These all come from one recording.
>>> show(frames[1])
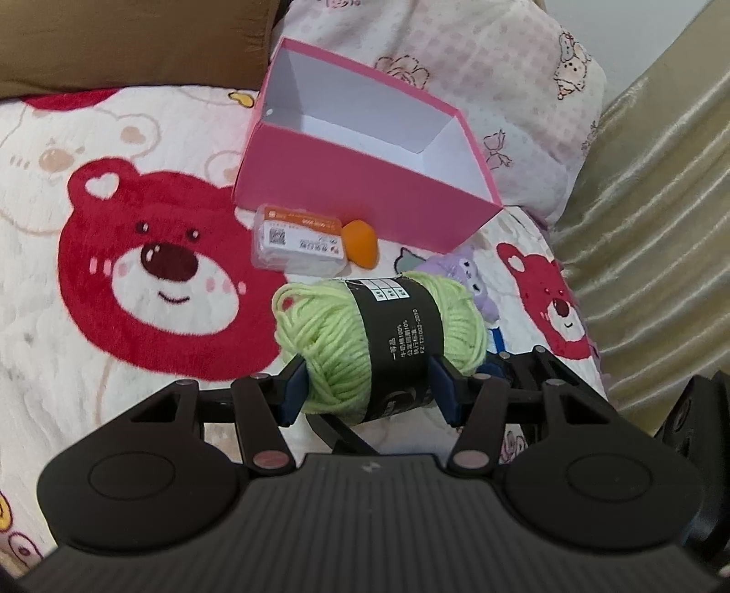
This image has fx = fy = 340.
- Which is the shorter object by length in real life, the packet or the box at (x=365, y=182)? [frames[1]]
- the packet
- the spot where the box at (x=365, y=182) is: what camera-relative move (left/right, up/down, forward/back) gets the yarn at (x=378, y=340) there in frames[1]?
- left 0.3 inches, up 4.6 inches and forward 6.7 inches
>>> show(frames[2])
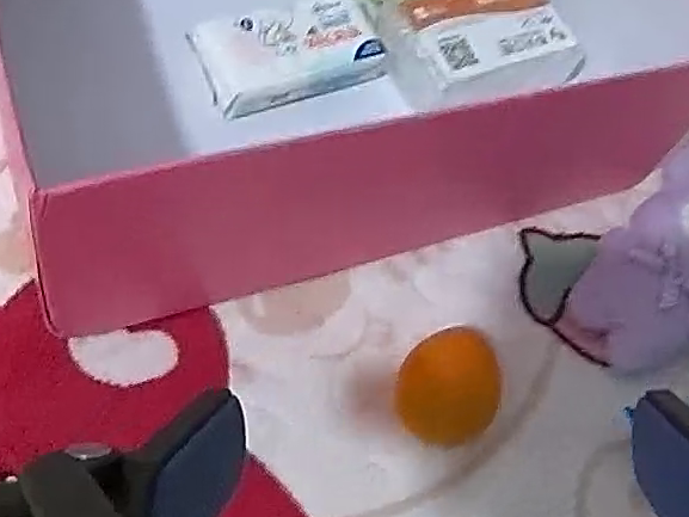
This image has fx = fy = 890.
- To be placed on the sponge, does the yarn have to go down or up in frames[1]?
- up
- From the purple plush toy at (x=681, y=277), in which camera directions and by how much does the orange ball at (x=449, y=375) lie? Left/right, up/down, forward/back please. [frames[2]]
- left 3.9 inches, down 1.2 inches and back 1.8 inches
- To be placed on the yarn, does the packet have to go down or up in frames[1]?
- down
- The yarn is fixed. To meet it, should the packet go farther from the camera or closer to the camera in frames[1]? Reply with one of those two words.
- closer
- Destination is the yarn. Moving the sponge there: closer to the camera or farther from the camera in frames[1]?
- closer
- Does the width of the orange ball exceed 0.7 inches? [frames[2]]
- yes
